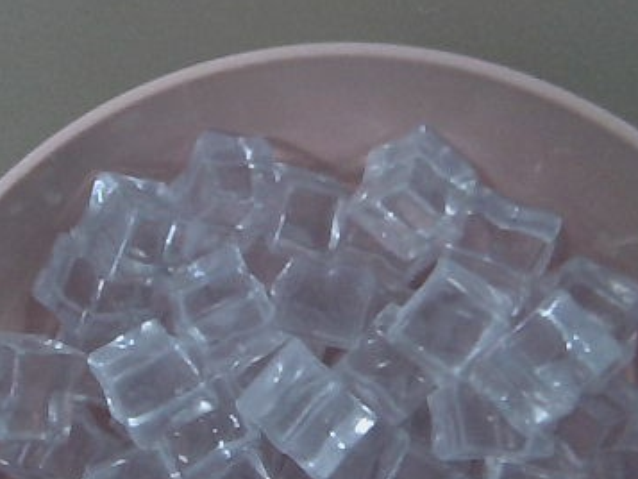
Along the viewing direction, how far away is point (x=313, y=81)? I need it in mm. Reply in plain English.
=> The camera is 192 mm from point (x=313, y=81).
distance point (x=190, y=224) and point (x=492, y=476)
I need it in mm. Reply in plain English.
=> It's about 93 mm.
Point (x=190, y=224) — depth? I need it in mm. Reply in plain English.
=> Point (x=190, y=224) sits about 203 mm away.
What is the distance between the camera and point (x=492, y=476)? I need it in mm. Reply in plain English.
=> I'd estimate 202 mm.
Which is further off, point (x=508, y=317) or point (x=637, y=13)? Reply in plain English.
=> I think point (x=637, y=13).
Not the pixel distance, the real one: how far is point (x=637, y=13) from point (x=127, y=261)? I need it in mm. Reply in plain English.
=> Best guess: 203 mm.
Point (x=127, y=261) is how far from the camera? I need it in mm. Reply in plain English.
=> Close to 196 mm.
